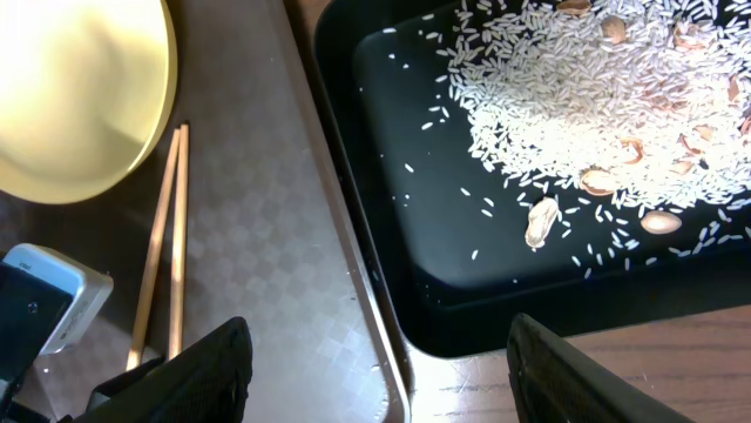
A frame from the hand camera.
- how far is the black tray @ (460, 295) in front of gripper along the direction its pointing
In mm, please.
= 114
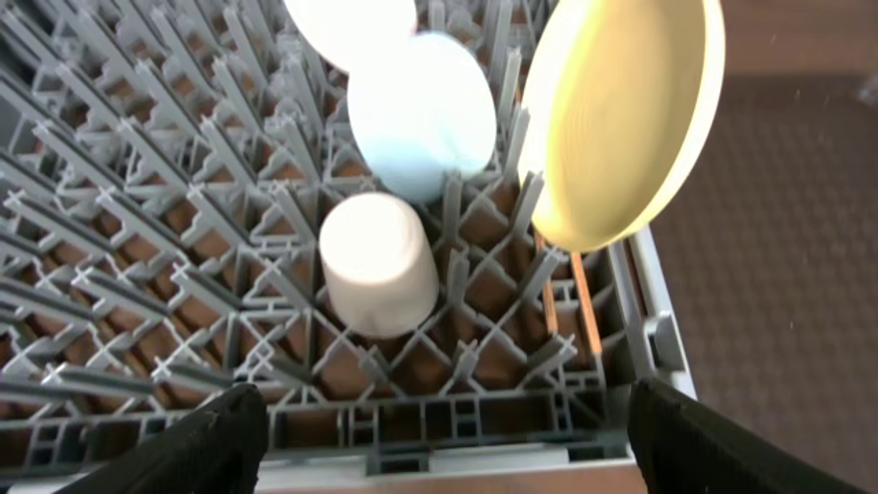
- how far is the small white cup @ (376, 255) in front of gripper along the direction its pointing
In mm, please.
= 142
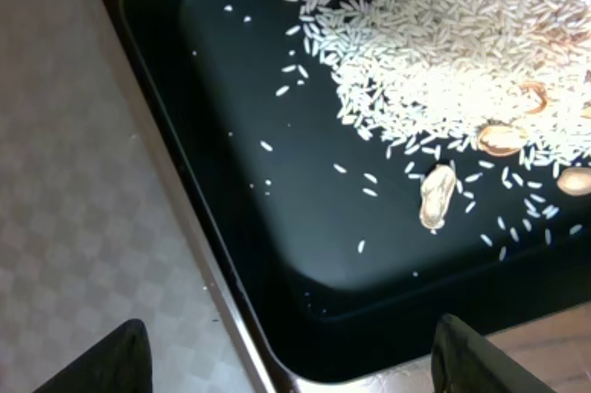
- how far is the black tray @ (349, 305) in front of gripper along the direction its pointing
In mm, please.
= 115
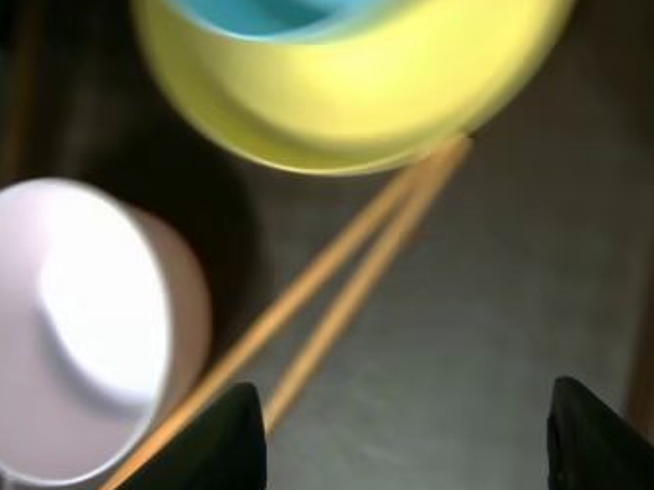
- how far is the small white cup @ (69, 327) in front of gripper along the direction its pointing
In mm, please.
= 173
